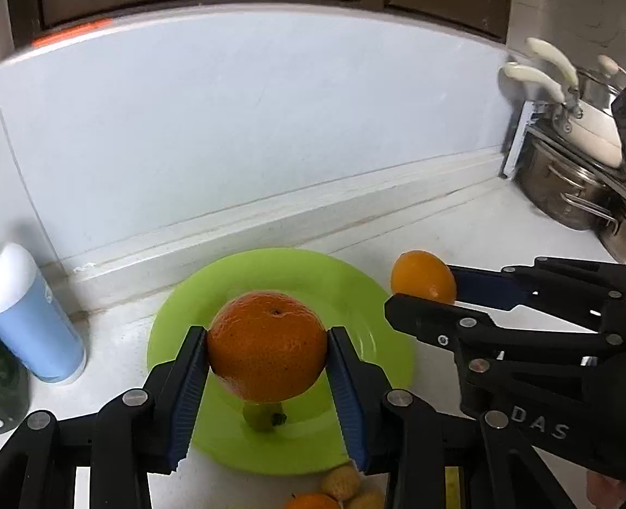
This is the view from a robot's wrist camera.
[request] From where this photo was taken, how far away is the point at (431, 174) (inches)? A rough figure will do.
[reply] 18 in from the camera.
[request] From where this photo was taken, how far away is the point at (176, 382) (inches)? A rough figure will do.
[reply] 3 in from the camera.
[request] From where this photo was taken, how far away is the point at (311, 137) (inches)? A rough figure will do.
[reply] 13 in from the camera.
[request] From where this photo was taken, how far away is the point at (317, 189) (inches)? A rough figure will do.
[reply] 15 in from the camera.
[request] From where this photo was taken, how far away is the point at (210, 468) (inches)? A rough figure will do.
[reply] 8 in from the camera.
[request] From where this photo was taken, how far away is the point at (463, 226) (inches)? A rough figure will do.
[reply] 18 in from the camera.
